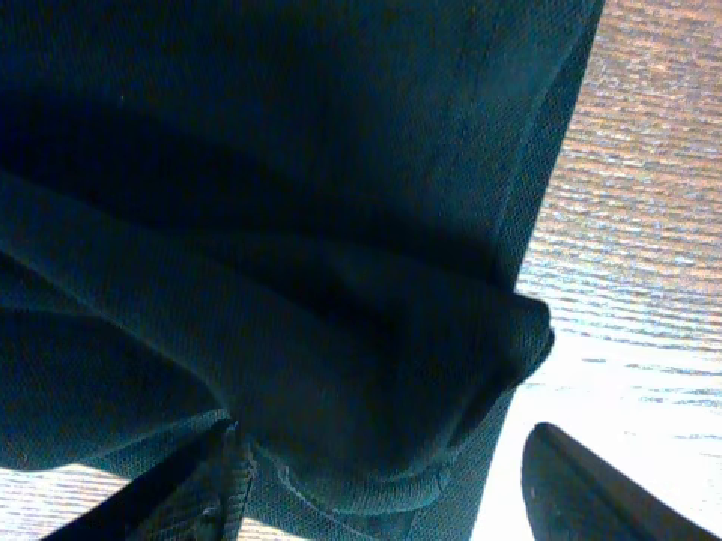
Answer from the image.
- farther from lens, point (x=516, y=505) or point (x=411, y=287): Point (x=516, y=505).
- closest to lens, point (x=304, y=466) or point (x=698, y=328): Point (x=304, y=466).
- depth of point (x=50, y=226): 9.8 cm.
- range to point (x=525, y=218): 11.3 cm.
- measured distance point (x=411, y=287) to point (x=551, y=126): 4.9 cm.
- depth of point (x=551, y=126): 10.9 cm.
- 3D distance between point (x=525, y=218) and point (x=516, y=505): 7.9 cm.
